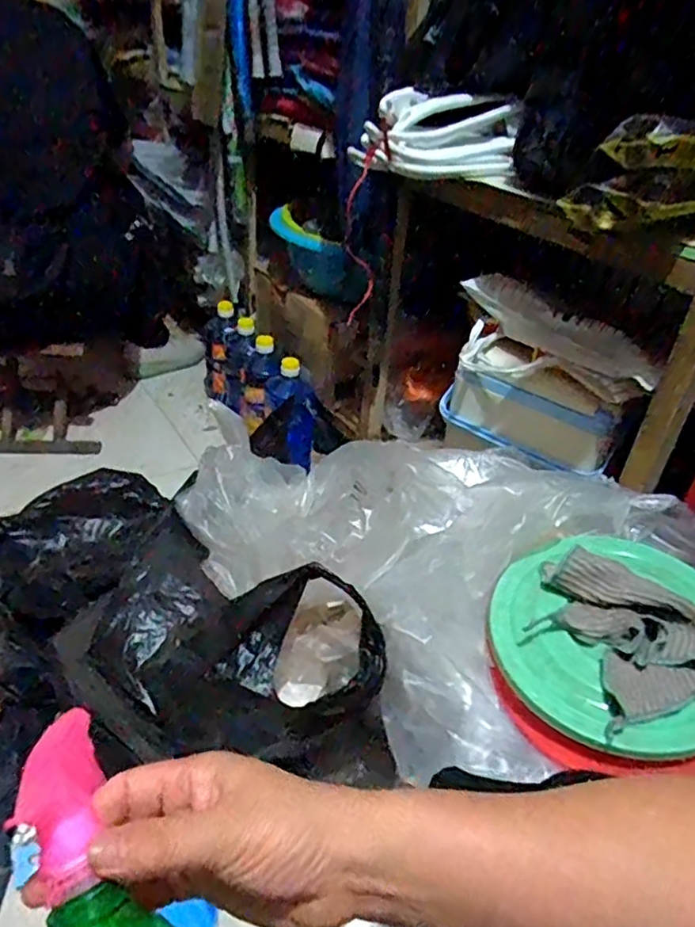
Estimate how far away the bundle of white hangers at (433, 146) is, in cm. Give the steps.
Endpoints: (354, 165), (542, 197)
Actual span ≈ 24.6 cm
Apparent span = √((542 − 354)² + (197 − 165)²) = 191 px
Focal length ≈ 620 px
Depth = focal length × actual span ÷ apparent span = 620 × 24.6 ÷ 191 = 79.9 cm
